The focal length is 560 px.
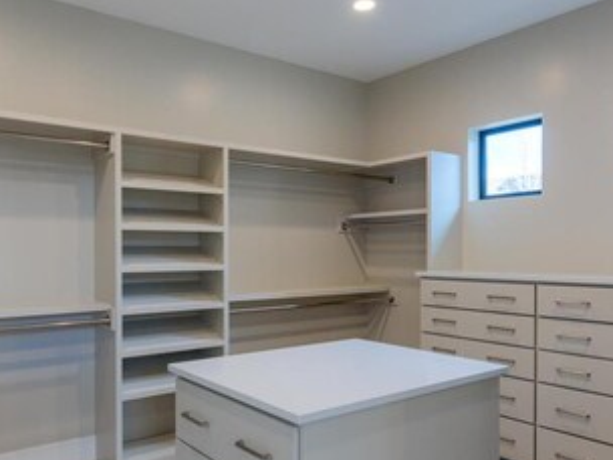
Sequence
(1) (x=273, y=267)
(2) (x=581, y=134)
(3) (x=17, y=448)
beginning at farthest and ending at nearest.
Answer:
(1) (x=273, y=267)
(2) (x=581, y=134)
(3) (x=17, y=448)

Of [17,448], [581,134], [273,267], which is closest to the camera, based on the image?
[17,448]

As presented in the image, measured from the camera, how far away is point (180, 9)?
3406mm

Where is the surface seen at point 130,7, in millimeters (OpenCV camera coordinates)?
(-1039, -1275, 3351)

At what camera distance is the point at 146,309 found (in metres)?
3.02

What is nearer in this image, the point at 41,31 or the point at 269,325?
the point at 41,31

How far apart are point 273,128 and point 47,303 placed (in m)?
2.04

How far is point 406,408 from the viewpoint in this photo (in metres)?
1.66

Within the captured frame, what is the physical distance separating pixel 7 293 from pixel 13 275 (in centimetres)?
10

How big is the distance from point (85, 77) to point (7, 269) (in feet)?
3.97

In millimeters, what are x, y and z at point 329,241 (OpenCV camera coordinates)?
(171, 110, 4489)

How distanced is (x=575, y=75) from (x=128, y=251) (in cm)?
287

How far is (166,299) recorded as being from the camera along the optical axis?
3.30m

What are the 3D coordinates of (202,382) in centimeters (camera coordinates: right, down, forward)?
(-35, 50, 177)

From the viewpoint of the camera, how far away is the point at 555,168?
3.58 metres

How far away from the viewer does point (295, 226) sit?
4.28 meters

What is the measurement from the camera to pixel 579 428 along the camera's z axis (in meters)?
2.85

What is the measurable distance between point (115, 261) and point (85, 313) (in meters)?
0.38

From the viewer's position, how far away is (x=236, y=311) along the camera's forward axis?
386 centimetres

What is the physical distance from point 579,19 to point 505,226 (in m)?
1.27

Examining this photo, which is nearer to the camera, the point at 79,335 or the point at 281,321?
the point at 79,335

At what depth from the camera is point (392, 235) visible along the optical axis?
450 cm

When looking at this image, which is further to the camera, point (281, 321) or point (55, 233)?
point (281, 321)
